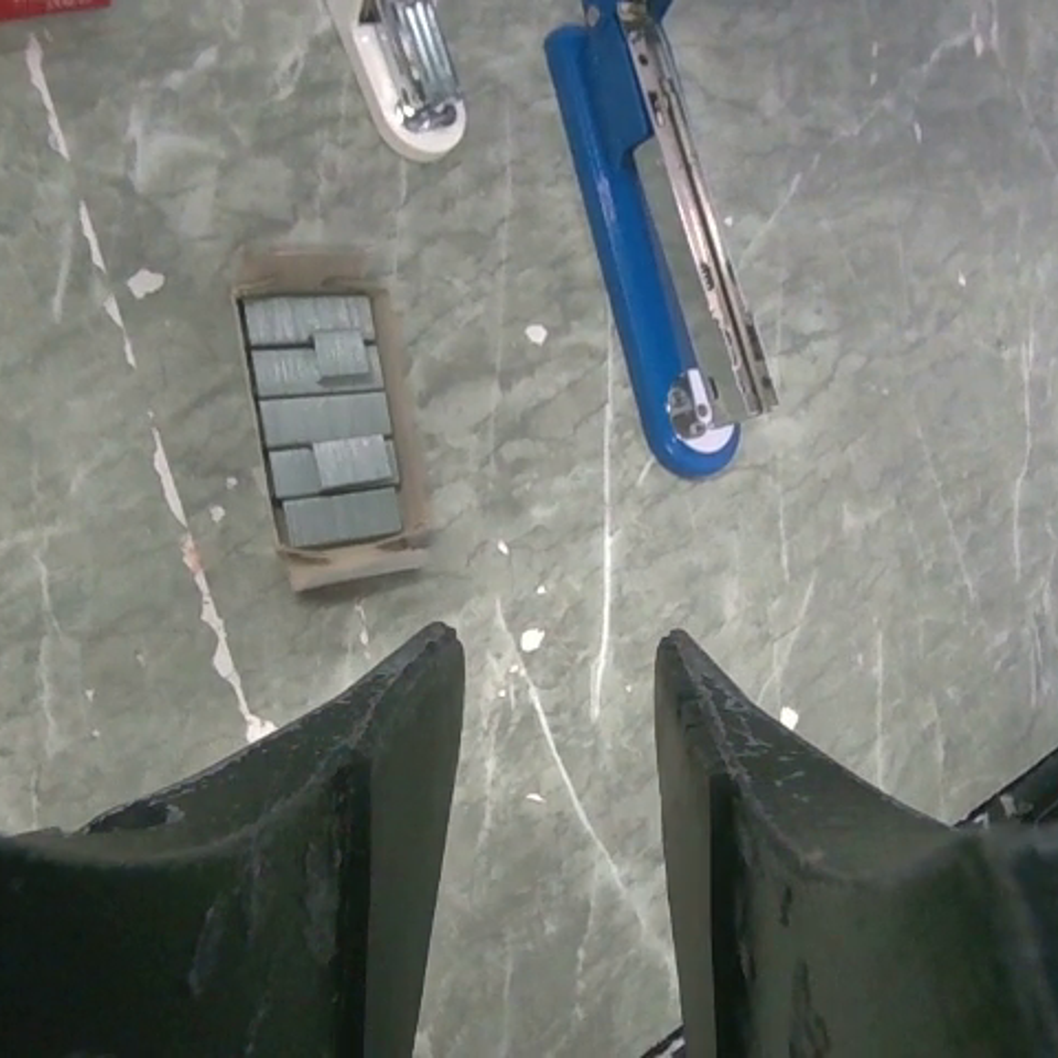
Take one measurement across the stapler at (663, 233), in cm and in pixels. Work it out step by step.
Real size: about 3.9 cm
Opposite edges: (598, 251), (715, 220)
Size in pixels = sqrt((715 - 598)^2 + (251 - 220)^2) = 121 px
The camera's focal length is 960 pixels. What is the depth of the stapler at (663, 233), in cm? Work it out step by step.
Depth = focal length * real size / size in pixels = 960 * 3.9 / 121 = 30.9 cm
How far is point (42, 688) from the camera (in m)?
0.22
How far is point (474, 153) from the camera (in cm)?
29.4
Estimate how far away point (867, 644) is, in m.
0.36
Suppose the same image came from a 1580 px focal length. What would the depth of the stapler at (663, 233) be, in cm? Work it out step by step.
Depth = focal length * real size / size in pixels = 1580 * 3.9 / 121 = 50.9 cm
